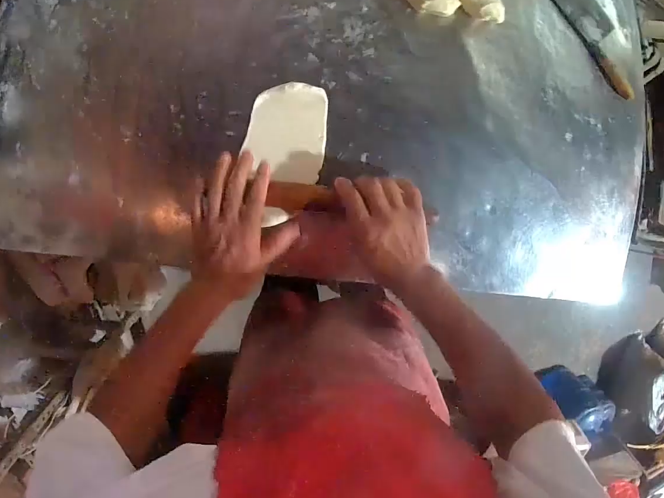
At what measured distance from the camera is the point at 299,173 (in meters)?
0.45

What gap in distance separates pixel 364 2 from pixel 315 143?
8.52 inches

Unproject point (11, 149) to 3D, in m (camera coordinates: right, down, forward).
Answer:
(-0.533, -0.182, 0.409)

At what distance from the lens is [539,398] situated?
0.34 metres

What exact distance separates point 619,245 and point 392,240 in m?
0.46

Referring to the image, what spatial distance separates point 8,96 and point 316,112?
529 millimetres

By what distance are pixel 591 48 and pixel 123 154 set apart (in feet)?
2.45

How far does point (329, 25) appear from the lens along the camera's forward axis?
411 millimetres

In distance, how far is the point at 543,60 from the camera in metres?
0.42

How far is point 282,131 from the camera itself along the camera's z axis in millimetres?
436

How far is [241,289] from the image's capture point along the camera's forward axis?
1.322ft

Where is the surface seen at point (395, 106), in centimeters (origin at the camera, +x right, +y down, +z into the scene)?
(8.5, -18.6, 44.2)

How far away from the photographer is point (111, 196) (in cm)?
43.5

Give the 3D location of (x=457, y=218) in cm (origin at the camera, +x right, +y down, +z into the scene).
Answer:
(17.6, -4.4, 48.2)

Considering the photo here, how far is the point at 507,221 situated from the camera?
1.586 feet

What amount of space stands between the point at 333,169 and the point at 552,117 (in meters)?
0.35

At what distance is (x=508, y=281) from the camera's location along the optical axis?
50.7 cm
